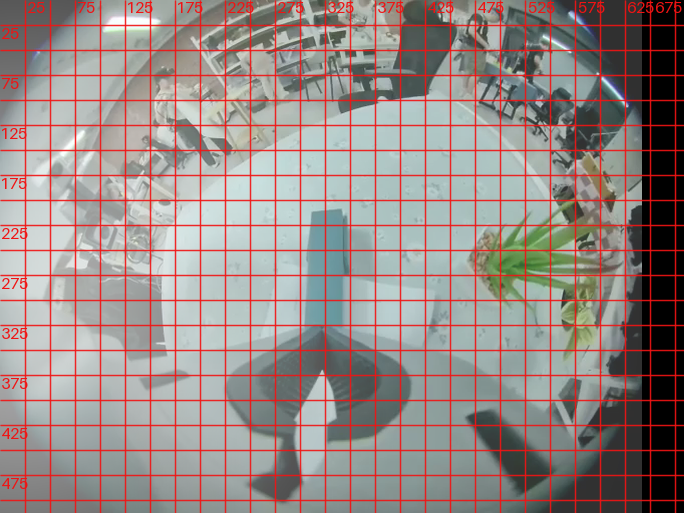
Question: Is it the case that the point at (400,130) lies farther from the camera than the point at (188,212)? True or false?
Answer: false

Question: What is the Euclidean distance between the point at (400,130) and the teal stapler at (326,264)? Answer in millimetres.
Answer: Close to 261 mm.

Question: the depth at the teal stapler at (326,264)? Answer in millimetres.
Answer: 114 mm.

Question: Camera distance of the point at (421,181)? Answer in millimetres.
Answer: 162 mm.

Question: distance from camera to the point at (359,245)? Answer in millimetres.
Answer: It's about 160 mm away.

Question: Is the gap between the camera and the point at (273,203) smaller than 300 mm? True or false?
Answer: true

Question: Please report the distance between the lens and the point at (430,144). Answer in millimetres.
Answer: 174 mm or so.

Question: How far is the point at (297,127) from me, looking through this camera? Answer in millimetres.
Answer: The point at (297,127) sits about 1620 mm away.

